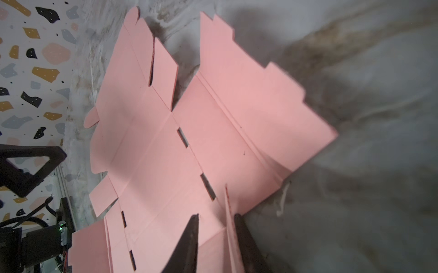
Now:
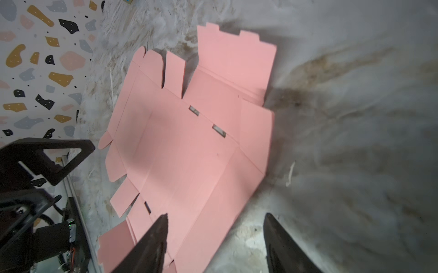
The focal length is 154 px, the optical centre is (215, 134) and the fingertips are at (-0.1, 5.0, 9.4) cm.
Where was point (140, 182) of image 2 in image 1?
[120, 186]
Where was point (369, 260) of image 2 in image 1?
out of view
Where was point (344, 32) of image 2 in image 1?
out of view
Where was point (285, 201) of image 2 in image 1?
[275, 237]
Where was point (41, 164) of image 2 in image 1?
[3, 174]
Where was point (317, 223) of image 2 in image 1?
[320, 272]
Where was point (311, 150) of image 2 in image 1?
[314, 167]
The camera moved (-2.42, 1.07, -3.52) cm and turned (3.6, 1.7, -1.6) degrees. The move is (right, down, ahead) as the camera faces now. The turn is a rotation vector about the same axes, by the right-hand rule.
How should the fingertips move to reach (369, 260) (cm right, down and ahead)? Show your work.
In image 1: out of view, so can't triangulate
Depth by eye ≈ 8.8 cm
Right of the camera ≈ 8.9 cm
Down from the camera ≈ 6.8 cm
From the fingertips = (right, down, depth) − fingertips = (8.9, 6.8, 8.8) − (-0.1, 5.0, 9.4) = (9.0, 1.8, -0.6) cm
Would closing now pinch that exact spot? no
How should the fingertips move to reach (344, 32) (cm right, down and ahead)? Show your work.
In image 1: out of view, so can't triangulate
Depth by eye ≈ 10.7 cm
Right of the camera ≈ 9.0 cm
Down from the camera ≈ -6.7 cm
From the fingertips = (right, down, depth) − fingertips = (9.0, -6.7, 10.7) − (-0.1, 5.0, 9.4) = (9.1, -11.7, 1.3) cm
Would closing now pinch that exact spot? no
